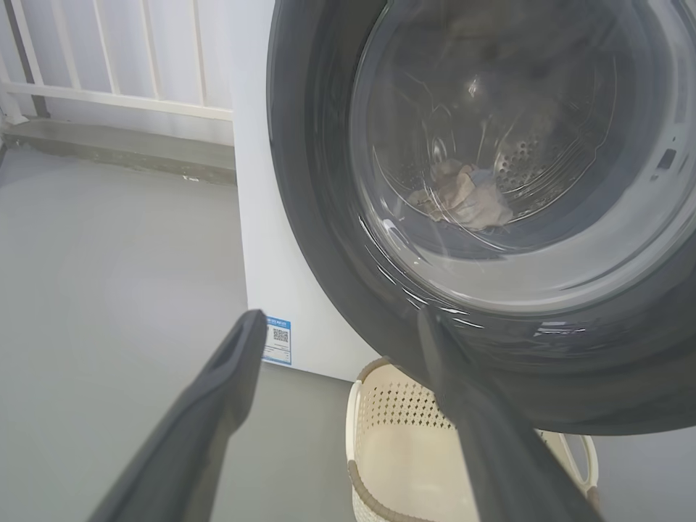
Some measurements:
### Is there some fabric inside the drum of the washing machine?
Yes, there is some light-coloured fabric in the drum.

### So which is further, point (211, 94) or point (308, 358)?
Point (211, 94)

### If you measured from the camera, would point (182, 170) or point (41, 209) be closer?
Point (41, 209)

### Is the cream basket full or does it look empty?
The basket looks empty from what can be seen of it.

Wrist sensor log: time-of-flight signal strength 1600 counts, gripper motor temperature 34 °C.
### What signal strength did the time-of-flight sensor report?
1600 counts

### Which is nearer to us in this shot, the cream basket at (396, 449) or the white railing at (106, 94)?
The cream basket

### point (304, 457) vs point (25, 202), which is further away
Point (25, 202)

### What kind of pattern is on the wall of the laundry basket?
Rows of small holes

